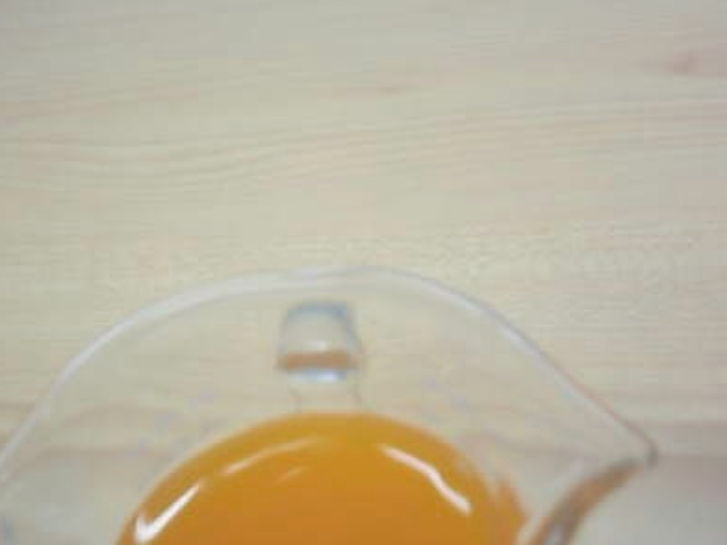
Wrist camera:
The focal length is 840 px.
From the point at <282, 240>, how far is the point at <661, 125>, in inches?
Best guess: 4.6 in.
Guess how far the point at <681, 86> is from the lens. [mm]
Roughly 276 mm from the viewpoint.
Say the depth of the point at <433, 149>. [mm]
Somewhere near 261 mm.
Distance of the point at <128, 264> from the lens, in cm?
Roughly 22.7 cm from the viewpoint.
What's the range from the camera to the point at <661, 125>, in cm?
25.8 cm.
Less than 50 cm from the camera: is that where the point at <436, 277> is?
Yes.
